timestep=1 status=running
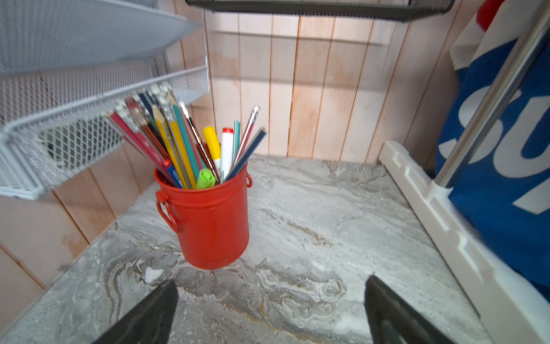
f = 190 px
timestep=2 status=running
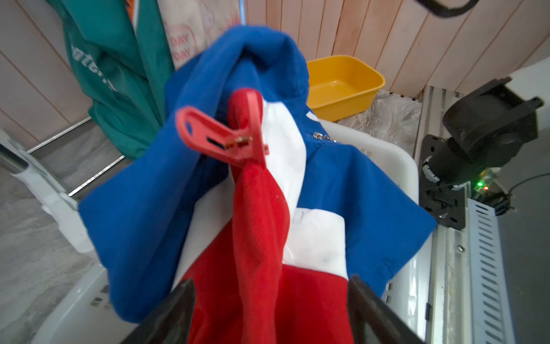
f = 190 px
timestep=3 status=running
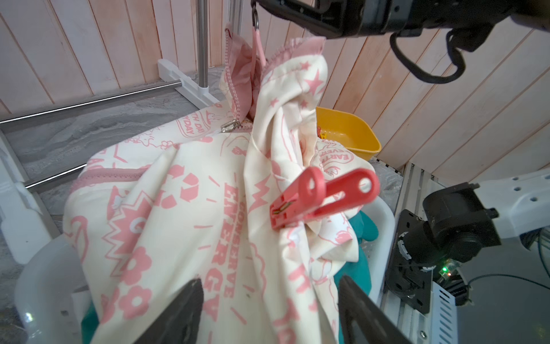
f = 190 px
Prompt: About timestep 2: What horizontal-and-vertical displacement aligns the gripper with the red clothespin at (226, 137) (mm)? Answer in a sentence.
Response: Correction is 19 millimetres to the left and 64 millimetres up.

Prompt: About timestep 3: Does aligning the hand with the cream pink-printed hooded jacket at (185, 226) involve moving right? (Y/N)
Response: N

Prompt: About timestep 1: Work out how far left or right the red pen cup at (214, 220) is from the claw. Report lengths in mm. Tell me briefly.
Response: 56 millimetres to the left, roughly.

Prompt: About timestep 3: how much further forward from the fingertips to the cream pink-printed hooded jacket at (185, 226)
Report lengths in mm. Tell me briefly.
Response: 21 millimetres or so.

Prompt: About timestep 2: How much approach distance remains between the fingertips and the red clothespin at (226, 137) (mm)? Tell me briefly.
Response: 20 millimetres or so.

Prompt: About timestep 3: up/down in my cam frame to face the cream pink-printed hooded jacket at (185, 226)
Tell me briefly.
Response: Up, in the camera frame.

